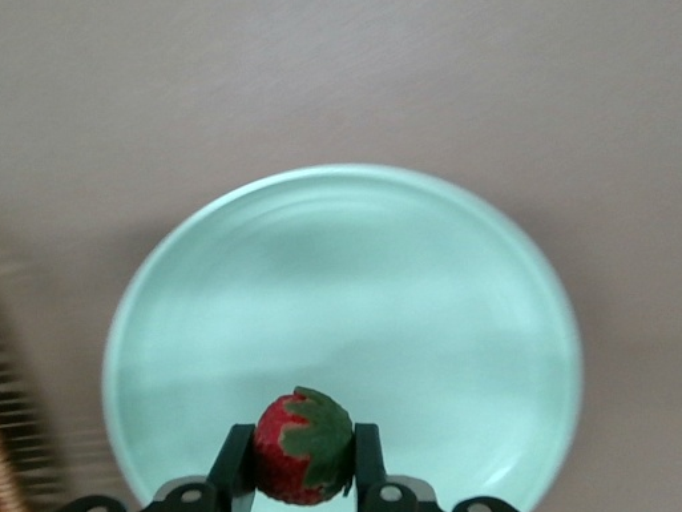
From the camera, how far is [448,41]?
210 mm

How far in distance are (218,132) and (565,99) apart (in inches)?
5.74

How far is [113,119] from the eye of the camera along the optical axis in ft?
0.693

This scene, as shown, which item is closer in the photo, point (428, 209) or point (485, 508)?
point (485, 508)

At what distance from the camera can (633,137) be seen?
0.723 feet

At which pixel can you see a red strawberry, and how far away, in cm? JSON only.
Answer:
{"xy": [305, 446], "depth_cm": 13.8}

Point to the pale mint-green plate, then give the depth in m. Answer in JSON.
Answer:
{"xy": [464, 319], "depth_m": 0.230}

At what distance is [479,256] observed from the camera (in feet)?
0.720

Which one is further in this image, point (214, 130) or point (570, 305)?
point (570, 305)

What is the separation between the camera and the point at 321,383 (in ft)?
0.766

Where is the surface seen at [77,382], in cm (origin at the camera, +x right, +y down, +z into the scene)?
(-12.1, 5.8, 23.3)

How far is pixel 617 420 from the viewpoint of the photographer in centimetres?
24.8

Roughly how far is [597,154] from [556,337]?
8.0cm

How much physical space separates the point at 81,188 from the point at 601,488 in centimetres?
28.2

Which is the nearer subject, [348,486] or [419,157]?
[348,486]

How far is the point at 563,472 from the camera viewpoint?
0.827ft

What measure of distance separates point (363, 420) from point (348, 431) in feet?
0.306

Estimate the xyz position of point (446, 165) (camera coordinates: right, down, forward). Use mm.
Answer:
(45, -38, 220)

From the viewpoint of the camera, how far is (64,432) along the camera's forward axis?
9.38 inches
